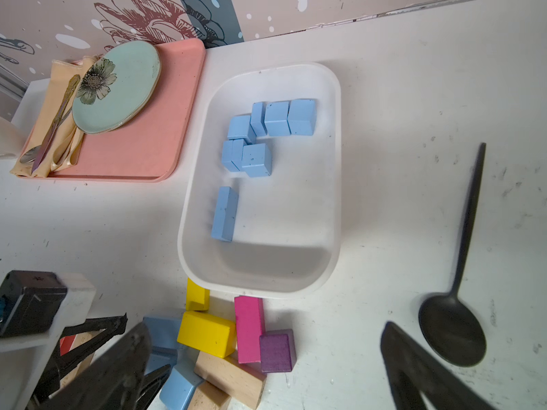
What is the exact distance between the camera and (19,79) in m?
0.567

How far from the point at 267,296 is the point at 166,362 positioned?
0.159 meters

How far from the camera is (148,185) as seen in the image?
0.358 m

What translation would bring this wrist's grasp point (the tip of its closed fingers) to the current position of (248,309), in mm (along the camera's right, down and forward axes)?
(-25, 56, 155)

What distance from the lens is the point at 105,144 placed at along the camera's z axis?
1.333 feet

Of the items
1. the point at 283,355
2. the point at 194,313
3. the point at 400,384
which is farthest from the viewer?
the point at 194,313

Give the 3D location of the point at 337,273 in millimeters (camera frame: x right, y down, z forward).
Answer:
(69, 69, 254)

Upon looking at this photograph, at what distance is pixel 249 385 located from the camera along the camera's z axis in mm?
229

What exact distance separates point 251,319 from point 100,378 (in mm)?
193

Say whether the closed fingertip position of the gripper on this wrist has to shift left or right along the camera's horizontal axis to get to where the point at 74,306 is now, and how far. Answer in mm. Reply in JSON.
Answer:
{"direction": "left", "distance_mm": 143}

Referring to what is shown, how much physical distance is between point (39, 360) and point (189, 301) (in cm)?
13.1

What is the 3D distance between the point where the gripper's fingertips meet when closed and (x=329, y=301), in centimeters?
17.0

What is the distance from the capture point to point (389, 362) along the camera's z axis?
91mm

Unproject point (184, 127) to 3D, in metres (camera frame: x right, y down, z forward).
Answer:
(-0.144, -0.116, 0.363)

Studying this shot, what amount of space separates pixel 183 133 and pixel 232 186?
0.129 m

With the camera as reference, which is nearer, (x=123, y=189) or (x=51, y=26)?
(x=123, y=189)

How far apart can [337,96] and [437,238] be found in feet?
0.559

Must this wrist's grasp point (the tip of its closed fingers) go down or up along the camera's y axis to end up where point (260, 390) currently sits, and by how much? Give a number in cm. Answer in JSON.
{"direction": "down", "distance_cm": 11.8}

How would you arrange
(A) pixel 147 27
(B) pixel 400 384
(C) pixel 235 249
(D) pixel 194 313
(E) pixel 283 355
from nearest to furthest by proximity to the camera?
(B) pixel 400 384 < (E) pixel 283 355 < (D) pixel 194 313 < (C) pixel 235 249 < (A) pixel 147 27

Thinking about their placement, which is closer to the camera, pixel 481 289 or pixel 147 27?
pixel 481 289

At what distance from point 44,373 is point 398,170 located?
37.1 cm

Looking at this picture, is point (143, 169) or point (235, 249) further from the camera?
point (143, 169)

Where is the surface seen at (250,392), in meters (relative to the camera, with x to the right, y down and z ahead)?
(-0.023, 0.171, 0.227)

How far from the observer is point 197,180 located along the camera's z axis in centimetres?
26.4

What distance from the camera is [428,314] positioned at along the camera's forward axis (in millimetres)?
214

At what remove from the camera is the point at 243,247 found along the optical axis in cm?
28.6

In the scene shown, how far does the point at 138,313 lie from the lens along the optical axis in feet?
0.974
